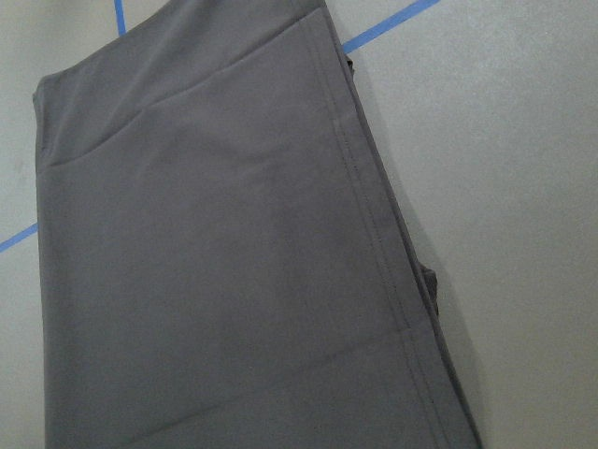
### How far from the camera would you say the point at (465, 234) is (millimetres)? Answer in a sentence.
The point at (465, 234) appears at a camera distance of 262 mm.

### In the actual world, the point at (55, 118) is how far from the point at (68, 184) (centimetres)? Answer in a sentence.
Measured in 3D, the distance from the point at (55, 118) to the point at (68, 184) is 9 cm.

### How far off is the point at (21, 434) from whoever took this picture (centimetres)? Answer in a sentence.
Relative to the camera, the point at (21, 434) sits at a depth of 39 cm.

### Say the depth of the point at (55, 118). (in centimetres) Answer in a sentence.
The point at (55, 118) sits 48 cm from the camera.

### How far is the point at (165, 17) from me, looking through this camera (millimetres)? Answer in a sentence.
Relative to the camera, the point at (165, 17) sits at a depth of 437 mm.

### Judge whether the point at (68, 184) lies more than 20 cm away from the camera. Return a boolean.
true

